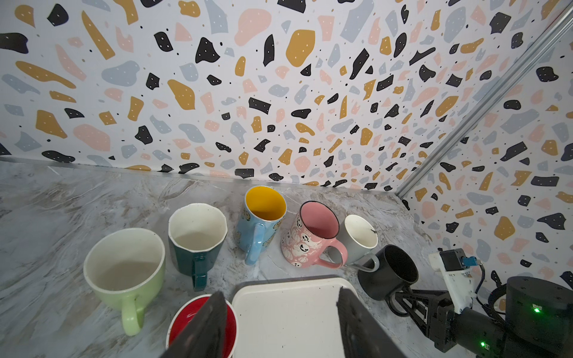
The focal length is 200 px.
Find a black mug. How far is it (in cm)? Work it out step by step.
Pixel: (391, 273)
Edge pixels: (376, 300), (414, 263)
Size in the image = √((414 − 376)² + (300 − 263)²) = 53 px
True size ≈ 11.2 cm
Distance = focal length × true size ÷ size in the image = 200 × 11.2 ÷ 53 = 42.3 cm
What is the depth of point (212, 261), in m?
0.326
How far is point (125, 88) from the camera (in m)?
0.375
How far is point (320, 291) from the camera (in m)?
0.423
